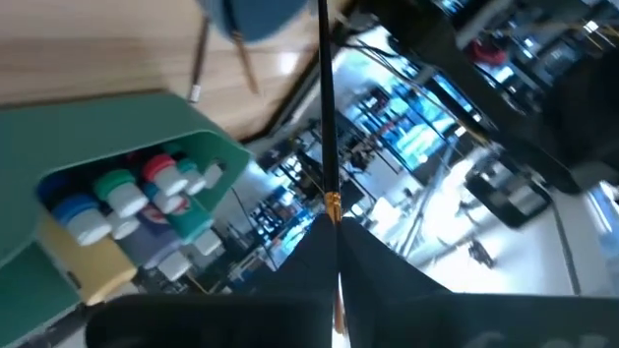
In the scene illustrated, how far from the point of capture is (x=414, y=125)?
178.24 inches

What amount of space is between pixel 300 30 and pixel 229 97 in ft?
0.492

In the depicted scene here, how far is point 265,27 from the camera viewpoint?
0.187 metres

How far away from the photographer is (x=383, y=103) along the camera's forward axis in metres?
4.610

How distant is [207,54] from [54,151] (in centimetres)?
19.7

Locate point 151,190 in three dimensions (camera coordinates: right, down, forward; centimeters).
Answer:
(-17.6, 1.8, 35.1)

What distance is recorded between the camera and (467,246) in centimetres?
415.0

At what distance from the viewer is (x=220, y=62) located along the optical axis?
40.0 cm

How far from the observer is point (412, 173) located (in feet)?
15.181

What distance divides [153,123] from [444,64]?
0.451 metres

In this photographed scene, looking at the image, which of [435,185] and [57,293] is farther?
[435,185]

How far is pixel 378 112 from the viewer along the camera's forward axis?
4.642 meters

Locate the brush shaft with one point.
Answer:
[325,104]

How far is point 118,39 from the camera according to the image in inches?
10.33

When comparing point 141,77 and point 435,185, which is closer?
point 141,77

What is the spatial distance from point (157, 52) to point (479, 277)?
454.9cm

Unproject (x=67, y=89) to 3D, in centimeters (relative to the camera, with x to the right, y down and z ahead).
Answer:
(-20.4, -7.1, 26.5)

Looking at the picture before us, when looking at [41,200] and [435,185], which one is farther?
[435,185]
